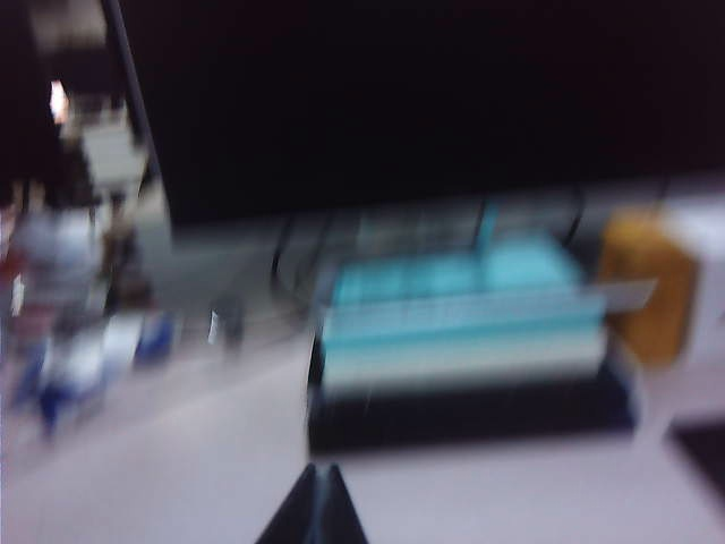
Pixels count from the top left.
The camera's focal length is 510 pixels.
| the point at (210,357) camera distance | 664 mm. |
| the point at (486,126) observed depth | 455 mm. |
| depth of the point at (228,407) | 561 mm. |
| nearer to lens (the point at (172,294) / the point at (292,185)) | The point at (292,185). |
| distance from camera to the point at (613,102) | 451 mm. |
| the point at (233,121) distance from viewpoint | 445 mm. |
